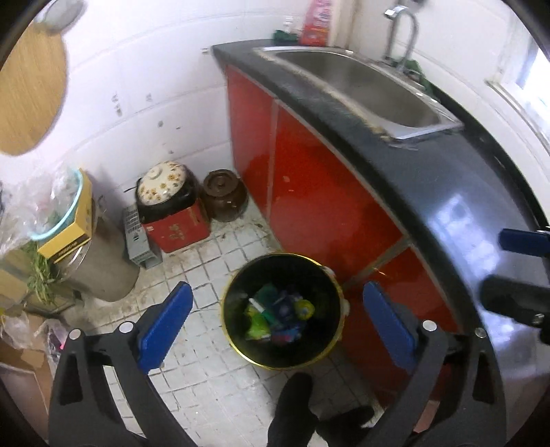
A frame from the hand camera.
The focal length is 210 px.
front-most of the black counter located at (x=447, y=179), the brown jar located at (x=223, y=199) ... The black counter.
depth to the red box located at (x=178, y=230) ... 828 mm.
camera depth of pixel (x=191, y=382) ... 639 mm.
the steel sink located at (x=347, y=83) camera depth ... 567 mm.
the red box located at (x=178, y=230) distance from the brown jar located at (x=223, y=199) ... 235 mm.
depth to pixel (x=338, y=261) ... 461 mm.
depth reading for pixel (x=211, y=364) ... 693 mm.
